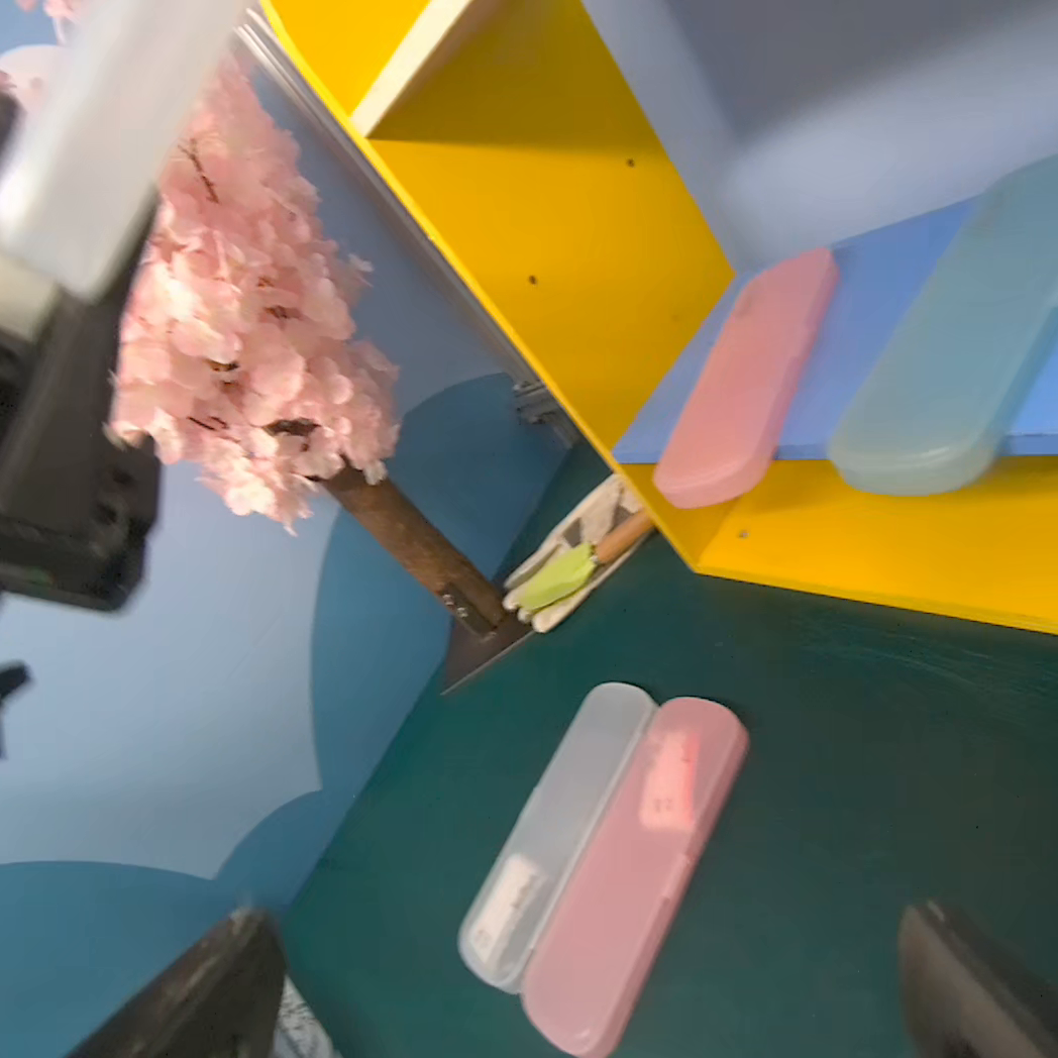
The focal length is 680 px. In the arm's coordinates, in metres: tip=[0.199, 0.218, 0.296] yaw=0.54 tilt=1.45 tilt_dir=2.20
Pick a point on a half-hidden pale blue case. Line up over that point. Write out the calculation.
Half-hidden pale blue case: at (979, 325)
Where the gripper would land: below the picture
Error right in the picture ≈ 0.151 m
Error up in the picture ≈ 0.286 m
Picture right, in the arm's axes = (cos(yaw), sin(yaw)) = (cos(0.54), sin(0.54)) = (0.858, 0.514)
Picture up, in the arm's axes = (-sin(yaw), cos(yaw)) = (-0.514, 0.858)
Move = error right × picture right + error up × picture up = 0.151 × (0.858, 0.514) + 0.286 × (-0.514, 0.858) = (-0.017, 0.323) m
New position = tip + move = (0.199, 0.218) + (-0.017, 0.323) = (0.182, 0.541) m
Distance to move = √((-0.017)² + 0.323²) = 0.323 m
Lined up before the move (within 0.02 m)? 0.323 ≥ 0.02, so no
